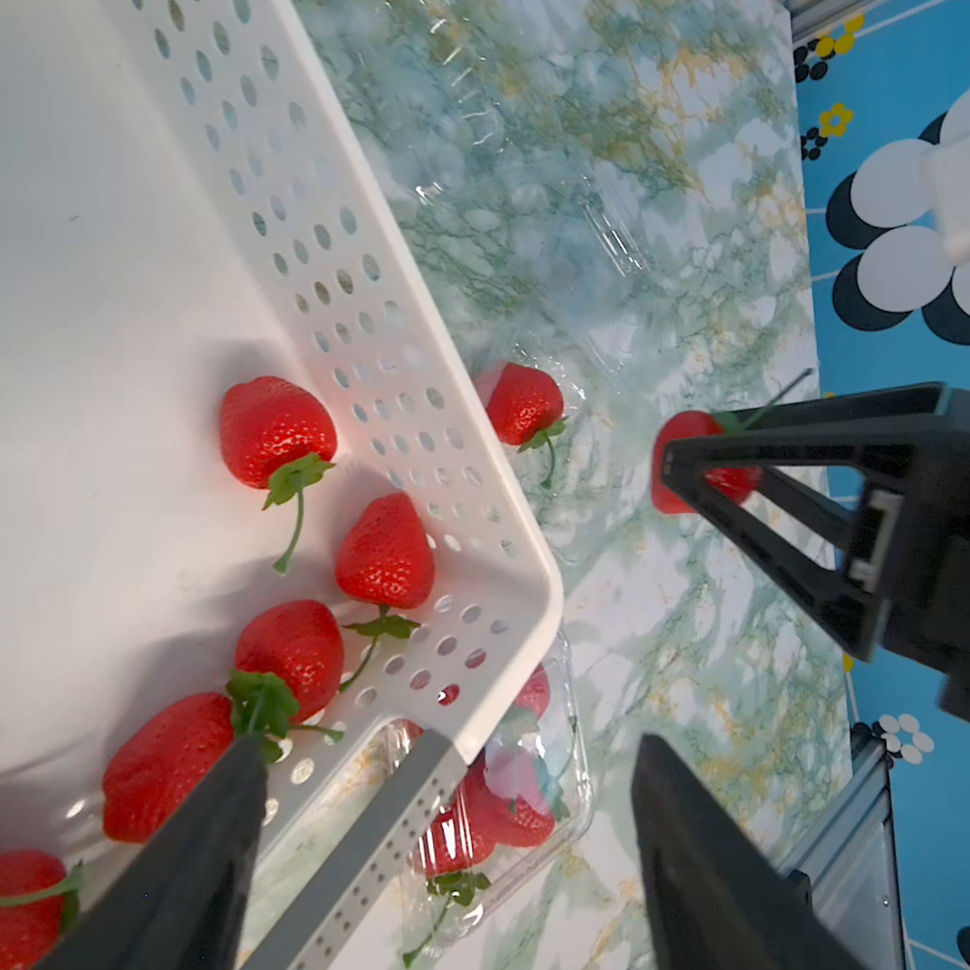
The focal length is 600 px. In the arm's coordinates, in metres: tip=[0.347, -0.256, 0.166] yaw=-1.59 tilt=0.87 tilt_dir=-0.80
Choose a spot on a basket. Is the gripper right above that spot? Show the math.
Basket: pixel (294, 207)
Where the gripper would land: (165, 622)
Gap right in the image ≈ 0.022 m
Gap up in the image ≈ 0.132 m
Image right, in the arm's axes = (cos(yaw), sin(yaw)) = (cos(-1.59), sin(-1.59)) = (-0.019, -1.000)
Image up, in the arm's axes = (-sin(yaw), cos(yaw)) = (1.000, -0.019)
Move = gap right × image right + gap up × image up = 0.022 × (-0.019, -1.000) + 0.132 × (1.000, -0.019) = (0.132, -0.025) m
Goal = tip + move = (0.347, -0.256) + (0.132, -0.025) = (0.479, -0.281) m
Length of the move = √(0.132² + (-0.025)²) = 0.134 m
Lined up (within 0.02 m)? 0.134 ≥ 0.02, so no
